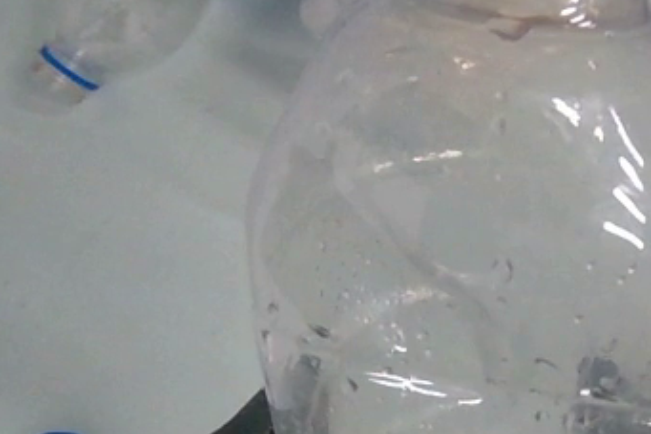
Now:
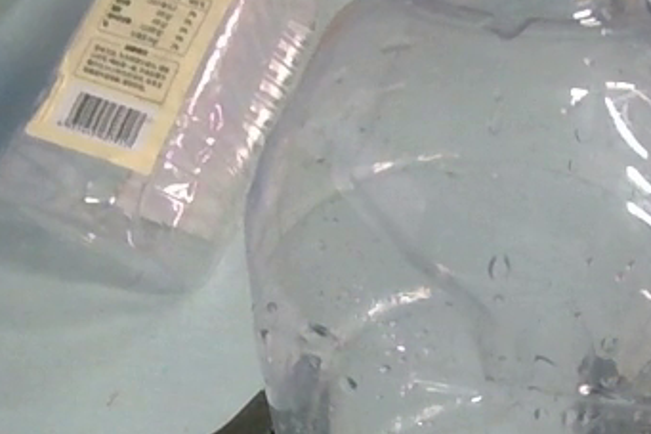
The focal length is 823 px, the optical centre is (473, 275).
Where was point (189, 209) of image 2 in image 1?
hidden
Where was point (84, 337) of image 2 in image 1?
hidden
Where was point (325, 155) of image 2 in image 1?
moved
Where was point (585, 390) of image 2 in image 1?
moved
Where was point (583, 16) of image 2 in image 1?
moved
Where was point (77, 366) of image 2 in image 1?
hidden
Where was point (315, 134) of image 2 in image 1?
moved
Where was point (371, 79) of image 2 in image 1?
moved
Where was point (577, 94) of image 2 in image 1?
moved
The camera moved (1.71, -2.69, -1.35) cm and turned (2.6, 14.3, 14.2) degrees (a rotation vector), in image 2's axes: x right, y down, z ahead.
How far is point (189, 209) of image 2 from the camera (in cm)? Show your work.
Same point in image 1: hidden, so can't triangulate
Depth: about 31.8 cm
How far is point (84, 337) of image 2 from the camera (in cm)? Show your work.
Same point in image 1: hidden, so can't triangulate
Depth: about 36.5 cm
